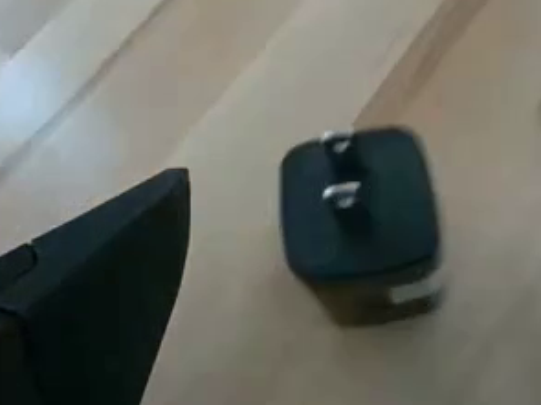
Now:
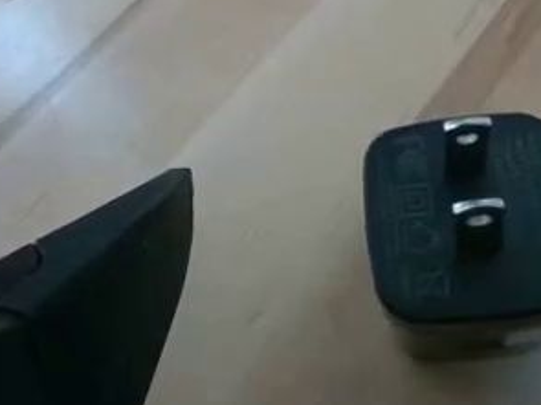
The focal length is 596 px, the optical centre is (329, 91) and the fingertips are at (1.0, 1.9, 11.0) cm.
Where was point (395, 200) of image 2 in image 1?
[301, 195]
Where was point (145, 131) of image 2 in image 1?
[126, 159]
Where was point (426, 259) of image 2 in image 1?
[323, 236]
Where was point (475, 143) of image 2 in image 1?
[348, 149]
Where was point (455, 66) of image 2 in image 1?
[376, 92]
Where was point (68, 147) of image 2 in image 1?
[61, 178]
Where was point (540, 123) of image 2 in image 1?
[403, 133]
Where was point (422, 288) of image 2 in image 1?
[320, 257]
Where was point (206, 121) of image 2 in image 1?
[177, 148]
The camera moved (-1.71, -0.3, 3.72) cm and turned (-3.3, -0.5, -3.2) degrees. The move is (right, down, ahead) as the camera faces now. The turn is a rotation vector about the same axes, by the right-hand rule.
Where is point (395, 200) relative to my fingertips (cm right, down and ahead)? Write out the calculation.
In image 1: (301, 195)
Lens distortion: small
Without the rotation = (301, 195) rotated by (3.3, 0.5, 3.2) degrees = (302, 158)
Parallax in x = 302 − 395 = -93 px
Pixels from centre = 302 − 329 = -27 px
Depth = (focal length × move right − pixels from centre × move ahead) ÷ parallax = (596 × (-1.71) − (-27) × 3.72) ÷ (-93) = (-1019.16 − (-100.44)) ÷ (-93) = -918.72 ÷ (-93) = 9.9 cm
Right of the camera = (x − centre x) × depth ÷ focal length = (395 − 329) × 9.9 ÷ 596 = 1.1 cm
Down from the camera = (y − centre y) × depth ÷ focal length = (200 − 91) × 9.9 ÷ 596 = 1.8 cm
From the fingertips = (right, down, depth) − fingertips = (1.1, 1.8, 9.9) − (1.0, 1.9, 11.0) = (0.1, -0.1, -1.1) cm
Between the fingers? yes
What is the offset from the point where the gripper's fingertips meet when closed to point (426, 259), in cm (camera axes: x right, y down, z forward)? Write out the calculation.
In image 1: (323, 236)
Lens distortion: small
Without the rotation = (323, 236) rotated by (3.3, 0.5, 3.2) degrees = (321, 200)
Parallax in x = 321 − 426 = -105 px
Pixels from centre = 321 − 329 = -8 px
Depth = (focal length × move right − pixels from centre × move ahead) ÷ parallax = (596 × (-1.71) − (-8) × 3.72) ÷ (-105) = (-1019.16 − (-29.76)) ÷ (-105) = -989.4 ÷ (-105) = 9.4 cm
Right of the camera = (x − centre x) × depth ÷ focal length = (426 − 329) × 9.4 ÷ 596 = 1.5 cm
Down from the camera = (y − centre y) × depth ÷ focal length = (259 − 91) × 9.4 ÷ 596 = 2.6 cm
From the fingertips = (right, down, depth) − fingertips = (1.5, 2.6, 9.4) − (1.0, 1.9, 11.0) = (0.5, 0.7, -1.6) cm
Between the fingers? yes
